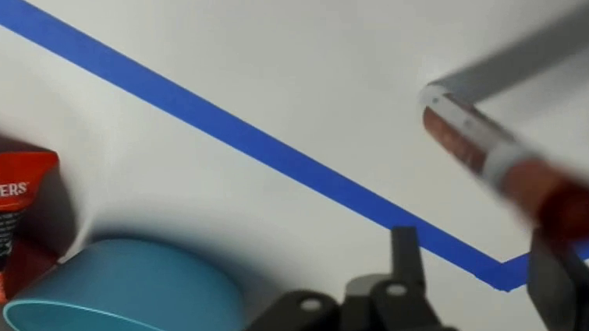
A straight line from the point at x=12, y=10 to the marker at x=469, y=132 would be 198 mm long.
The distance from the camera to the marker at x=469, y=132 is 179 mm.
From where the picture was taken, the point at x=504, y=43 is about 198 mm away.
Comparing how far the point at x=336, y=275 and the point at x=349, y=325 are from the camera, the farther is the point at x=336, y=275.
Measured in 3D, the distance from the point at x=148, y=185 to the point at x=573, y=329 is 275 mm.
The point at x=155, y=286 lies at a distance from the point at x=336, y=275 of about 118 mm.
